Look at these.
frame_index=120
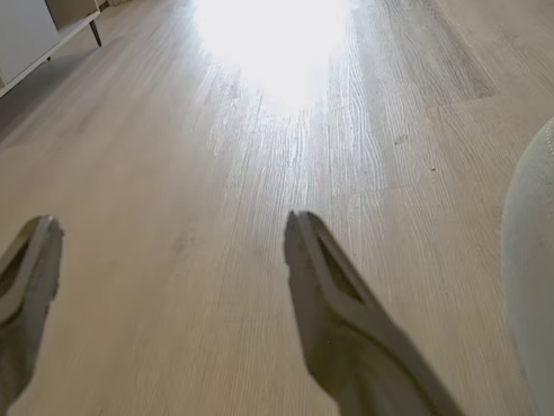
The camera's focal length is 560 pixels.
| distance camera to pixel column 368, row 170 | 1.12 m. |
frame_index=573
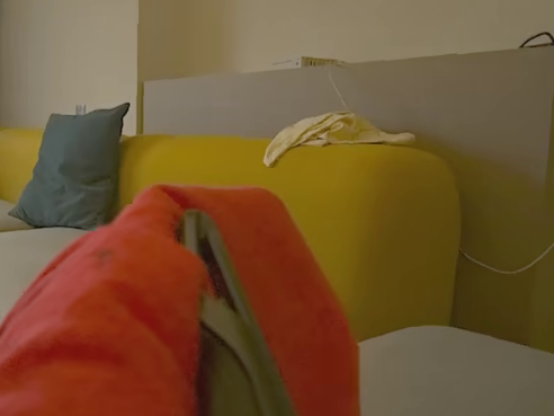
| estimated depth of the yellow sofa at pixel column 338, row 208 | 1.16 m. |
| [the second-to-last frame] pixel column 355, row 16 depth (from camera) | 1.91 m. |
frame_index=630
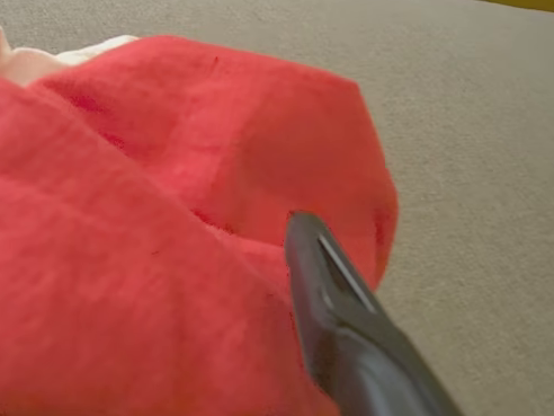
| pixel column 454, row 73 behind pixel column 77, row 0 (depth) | 0.13 m. |
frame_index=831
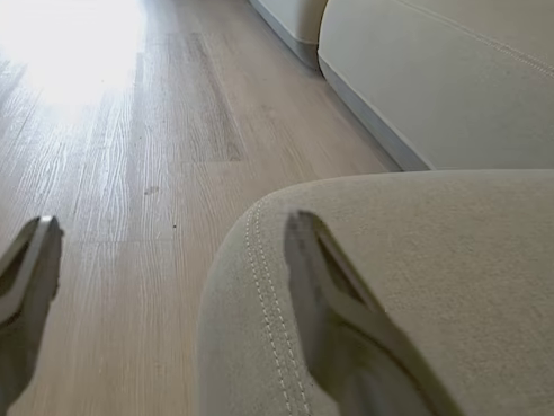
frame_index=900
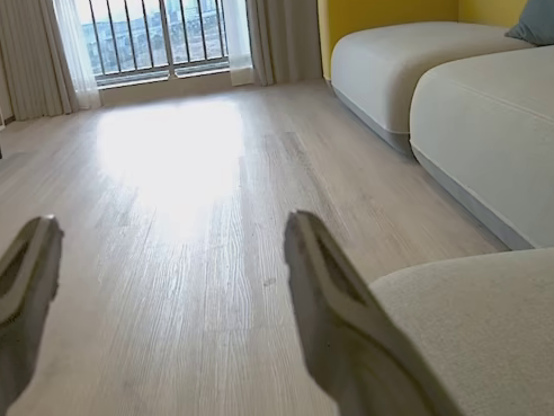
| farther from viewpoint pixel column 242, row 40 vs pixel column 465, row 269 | Pixel column 242, row 40. |
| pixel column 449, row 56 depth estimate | 1.76 m. |
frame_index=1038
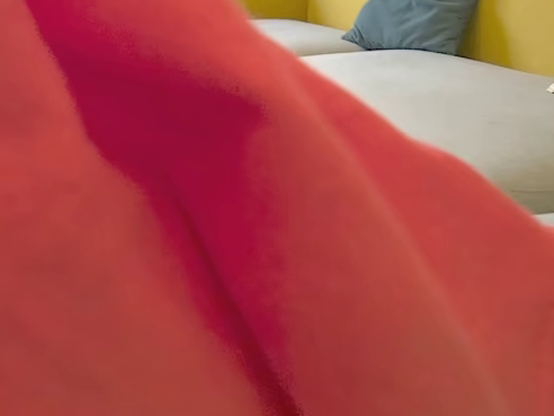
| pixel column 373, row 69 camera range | 1.36 m. |
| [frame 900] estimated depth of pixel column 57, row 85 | 3.36 m. |
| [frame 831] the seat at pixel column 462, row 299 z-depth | 0.30 m. |
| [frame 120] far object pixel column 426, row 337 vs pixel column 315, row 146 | Pixel column 315, row 146. |
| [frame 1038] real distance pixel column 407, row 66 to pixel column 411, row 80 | 0.15 m. |
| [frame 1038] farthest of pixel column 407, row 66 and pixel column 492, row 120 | Pixel column 407, row 66. |
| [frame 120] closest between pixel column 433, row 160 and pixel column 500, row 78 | Pixel column 433, row 160. |
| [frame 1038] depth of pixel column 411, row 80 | 1.22 m. |
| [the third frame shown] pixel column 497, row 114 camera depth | 0.39 m. |
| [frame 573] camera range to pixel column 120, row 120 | 1.71 m. |
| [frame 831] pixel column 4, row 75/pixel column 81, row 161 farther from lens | Pixel column 4, row 75. |
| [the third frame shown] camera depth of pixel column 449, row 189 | 0.31 m. |
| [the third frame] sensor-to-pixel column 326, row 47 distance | 0.35 m. |
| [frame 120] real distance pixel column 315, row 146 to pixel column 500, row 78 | 0.43 m. |
